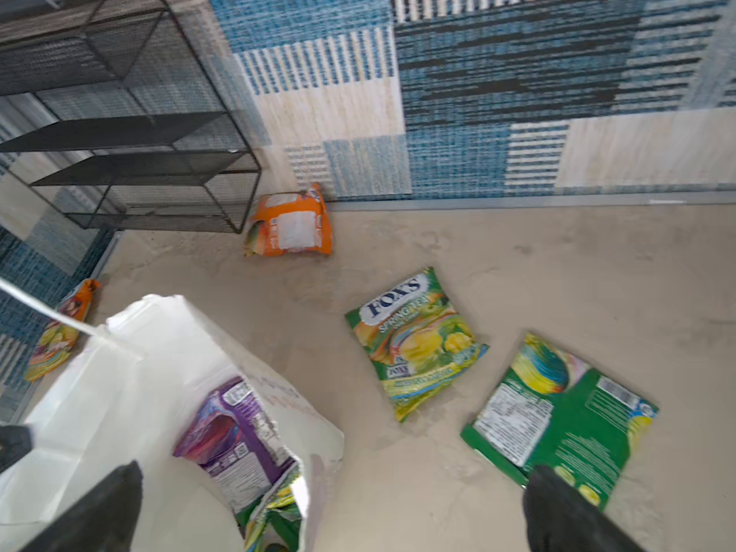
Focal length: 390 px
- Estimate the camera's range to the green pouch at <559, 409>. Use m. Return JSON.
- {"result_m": 0.43}
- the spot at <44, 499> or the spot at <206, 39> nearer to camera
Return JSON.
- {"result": "spot at <44, 499>"}
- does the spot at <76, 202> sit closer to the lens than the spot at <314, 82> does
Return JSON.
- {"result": false}
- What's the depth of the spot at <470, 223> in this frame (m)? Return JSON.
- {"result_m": 0.60}
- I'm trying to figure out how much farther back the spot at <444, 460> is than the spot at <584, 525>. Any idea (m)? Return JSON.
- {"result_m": 0.36}
